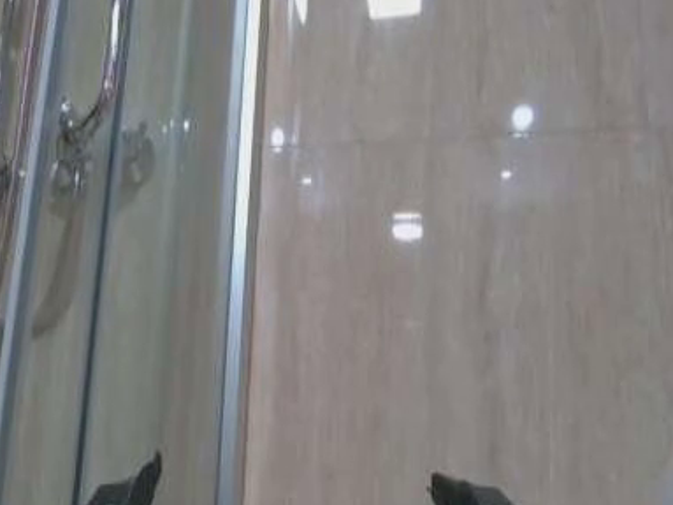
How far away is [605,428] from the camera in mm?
783

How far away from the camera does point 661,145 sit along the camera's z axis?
86.1 centimetres

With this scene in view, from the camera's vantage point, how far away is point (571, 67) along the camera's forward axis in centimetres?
90.9

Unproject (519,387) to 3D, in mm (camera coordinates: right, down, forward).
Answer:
(249, 142, 811)

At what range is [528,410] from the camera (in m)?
0.802

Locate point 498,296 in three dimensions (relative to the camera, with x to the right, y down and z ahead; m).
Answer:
(0.227, 0.049, 0.845)

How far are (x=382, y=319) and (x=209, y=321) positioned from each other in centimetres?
26.2

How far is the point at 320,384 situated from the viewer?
850mm

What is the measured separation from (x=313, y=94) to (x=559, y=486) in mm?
578

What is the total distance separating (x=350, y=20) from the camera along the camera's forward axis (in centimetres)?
98.9

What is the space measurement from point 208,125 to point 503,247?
48.4 centimetres

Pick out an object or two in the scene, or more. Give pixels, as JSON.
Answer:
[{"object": "glass shower door", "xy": [146, 176]}]

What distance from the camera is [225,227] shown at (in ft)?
2.941

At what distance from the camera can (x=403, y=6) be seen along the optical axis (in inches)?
38.58

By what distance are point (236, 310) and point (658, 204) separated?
1.995ft
